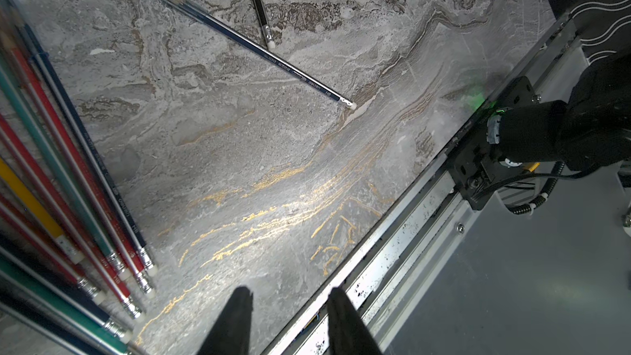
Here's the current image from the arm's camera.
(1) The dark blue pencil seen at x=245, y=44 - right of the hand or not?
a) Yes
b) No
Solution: b
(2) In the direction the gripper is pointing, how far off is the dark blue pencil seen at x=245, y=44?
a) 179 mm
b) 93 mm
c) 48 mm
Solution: a
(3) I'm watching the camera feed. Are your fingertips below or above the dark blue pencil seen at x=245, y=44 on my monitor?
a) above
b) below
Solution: b
